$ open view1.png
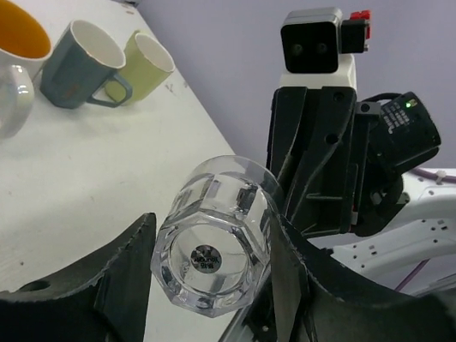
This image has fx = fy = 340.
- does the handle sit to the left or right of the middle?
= left
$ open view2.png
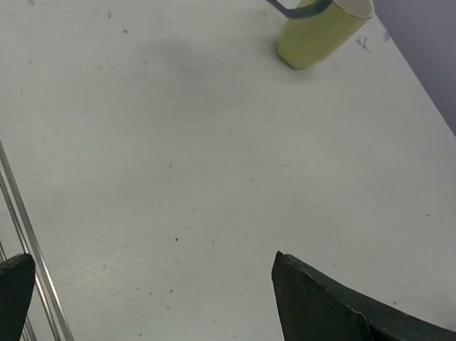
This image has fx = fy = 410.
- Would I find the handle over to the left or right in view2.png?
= right
